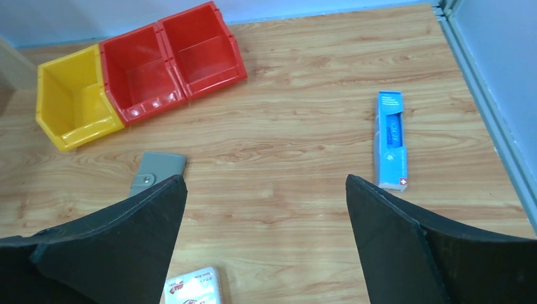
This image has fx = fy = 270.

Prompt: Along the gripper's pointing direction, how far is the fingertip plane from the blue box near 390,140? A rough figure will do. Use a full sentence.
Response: The approach-axis offset between the TCP and the blue box near 390,140 is 19 cm.

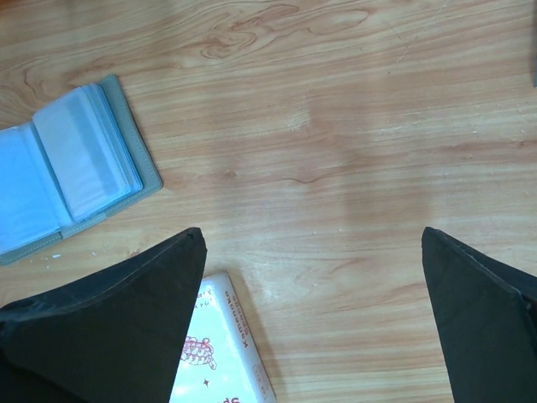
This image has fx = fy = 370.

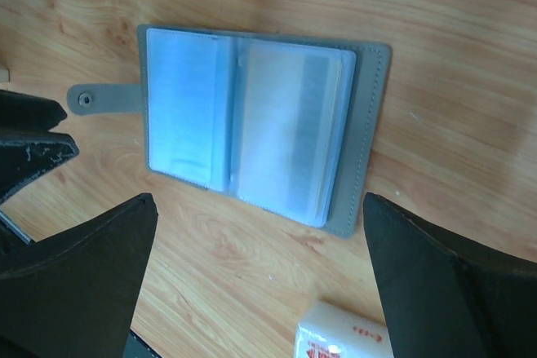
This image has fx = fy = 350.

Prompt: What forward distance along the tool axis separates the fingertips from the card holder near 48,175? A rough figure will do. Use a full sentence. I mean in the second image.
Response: For the fingertips to be even with the card holder near 48,175, the arm must advance 12 cm.

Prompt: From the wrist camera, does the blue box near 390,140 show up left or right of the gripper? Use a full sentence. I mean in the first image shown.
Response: The lateral correction needed for the blue box near 390,140 is to the right.

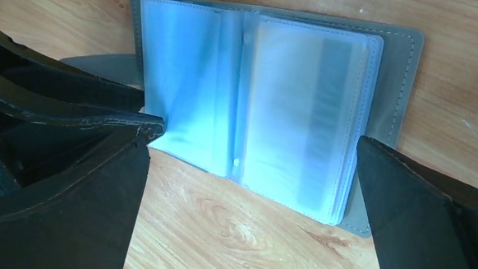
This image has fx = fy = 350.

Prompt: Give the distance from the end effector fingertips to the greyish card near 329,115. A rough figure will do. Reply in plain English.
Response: Distance from the fingertips to the greyish card near 329,115: 4 cm.

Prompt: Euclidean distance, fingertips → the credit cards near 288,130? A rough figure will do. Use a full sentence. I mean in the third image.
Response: The Euclidean distance from the gripper fingertips to the credit cards near 288,130 is 6 cm.

